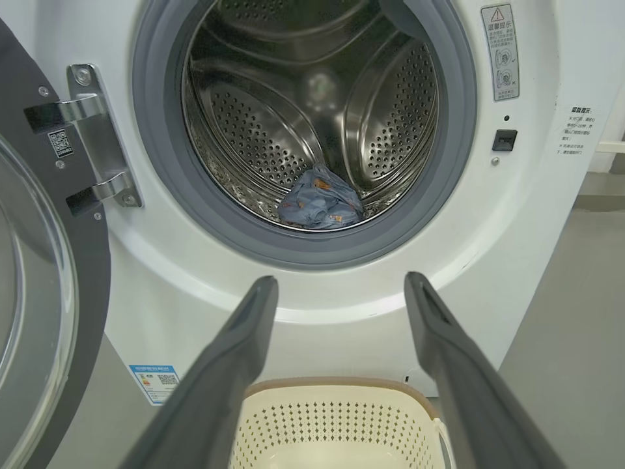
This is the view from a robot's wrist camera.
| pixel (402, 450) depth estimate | 441 millimetres |
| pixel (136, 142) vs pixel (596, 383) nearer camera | Pixel (136, 142) |
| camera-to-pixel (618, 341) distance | 572 millimetres |
